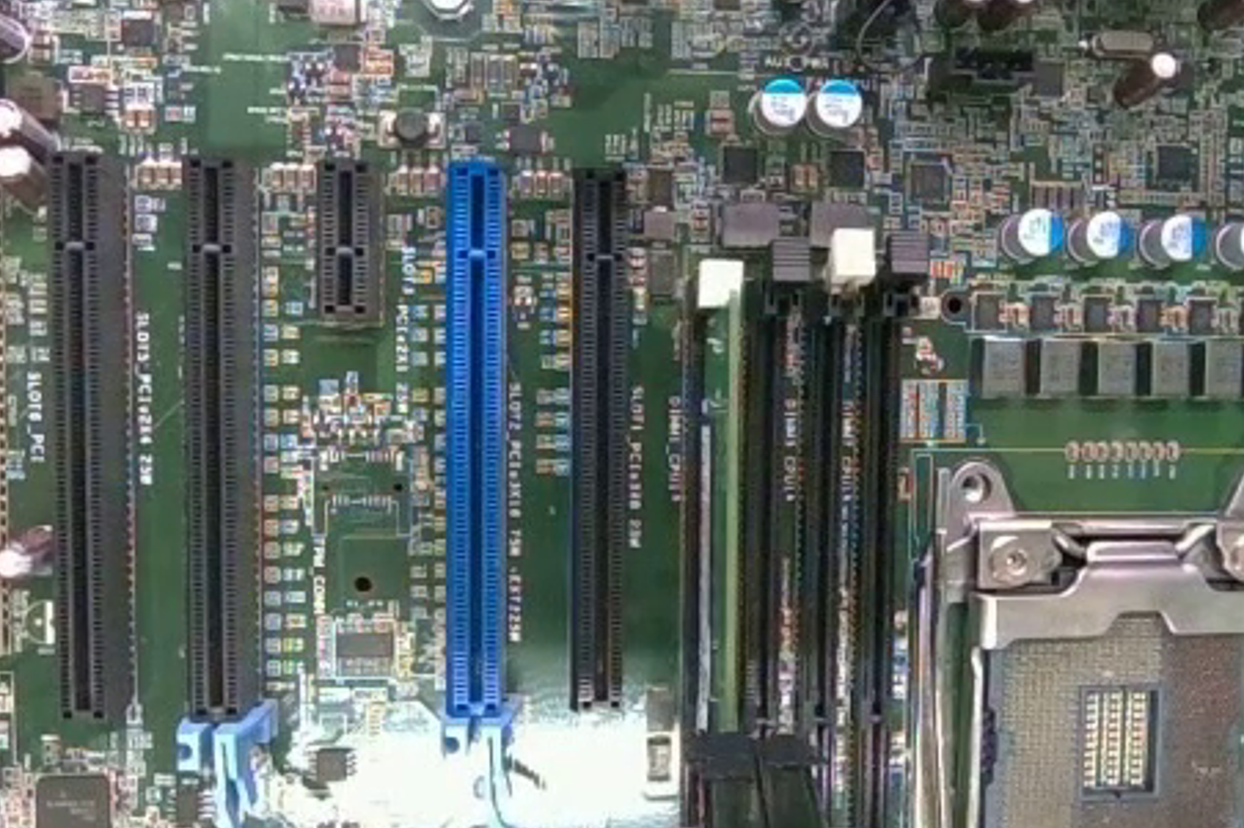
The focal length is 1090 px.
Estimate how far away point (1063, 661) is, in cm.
19.6
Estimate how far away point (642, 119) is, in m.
0.19
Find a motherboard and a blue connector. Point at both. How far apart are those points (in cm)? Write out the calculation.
Motherboard: pixel (400, 400), depth ~ 18.3 cm
Blue connector: pixel (474, 180), depth ~ 17.6 cm
Offset across the image ~ 3.8 cm
Depth offset = 18.3 - 17.6 = 0.7 cm
Distance = sqrt(offset across the image**2 + depth offset**2) = sqrt(3.8**2 + 0.7**2) = 3.9 cm
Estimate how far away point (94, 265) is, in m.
0.17
